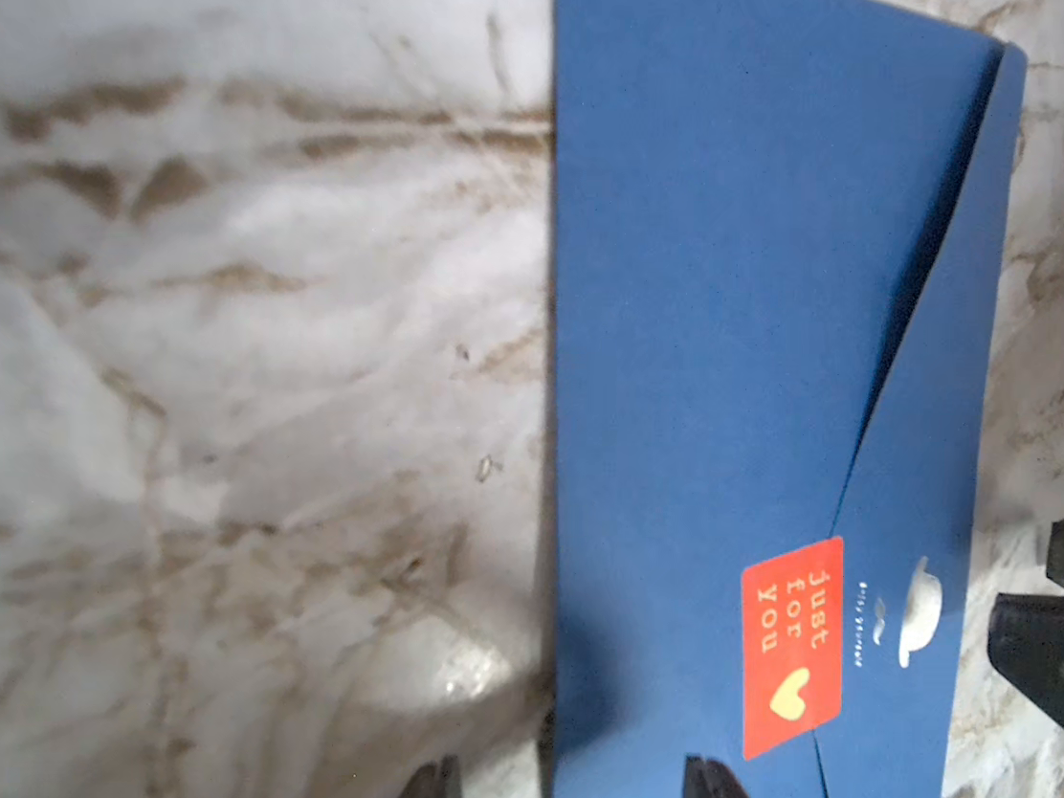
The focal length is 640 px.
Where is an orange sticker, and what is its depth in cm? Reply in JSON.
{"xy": [793, 585], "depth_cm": 12.2}
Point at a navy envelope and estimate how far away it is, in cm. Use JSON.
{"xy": [787, 126], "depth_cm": 10.9}
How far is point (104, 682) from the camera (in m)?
0.075
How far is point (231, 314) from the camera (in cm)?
7.6
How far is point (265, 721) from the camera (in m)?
0.084
